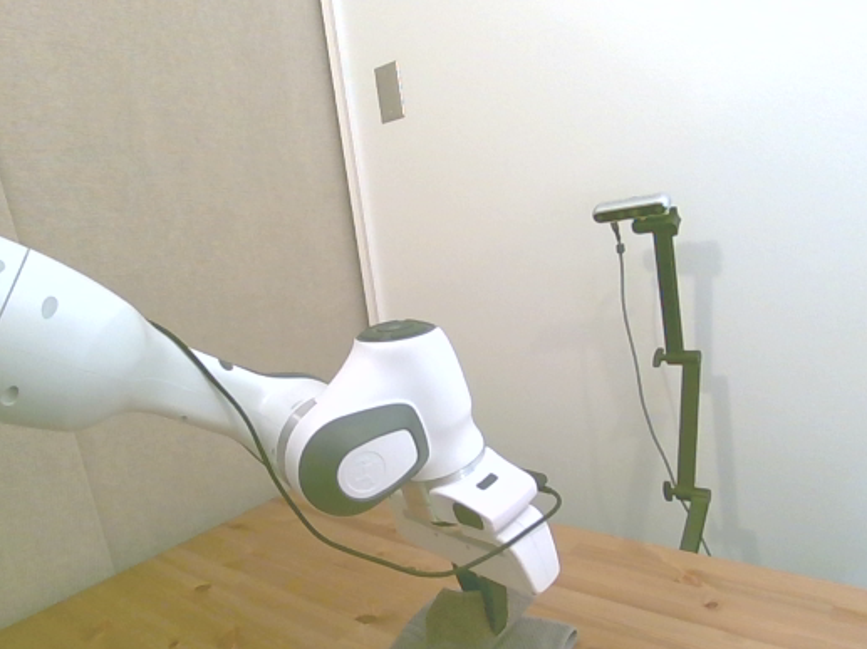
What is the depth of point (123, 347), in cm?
42.5
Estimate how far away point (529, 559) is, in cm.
56.4
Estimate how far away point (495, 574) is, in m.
0.616
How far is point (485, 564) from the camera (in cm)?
62.0
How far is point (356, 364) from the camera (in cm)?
54.0
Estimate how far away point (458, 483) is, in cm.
57.9
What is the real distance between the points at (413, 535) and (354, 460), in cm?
21.5
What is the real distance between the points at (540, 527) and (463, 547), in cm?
9.2
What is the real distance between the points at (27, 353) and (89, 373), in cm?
3.5
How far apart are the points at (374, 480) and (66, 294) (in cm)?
24.9
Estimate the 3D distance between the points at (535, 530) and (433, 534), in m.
0.129
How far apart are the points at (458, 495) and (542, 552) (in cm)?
8.7
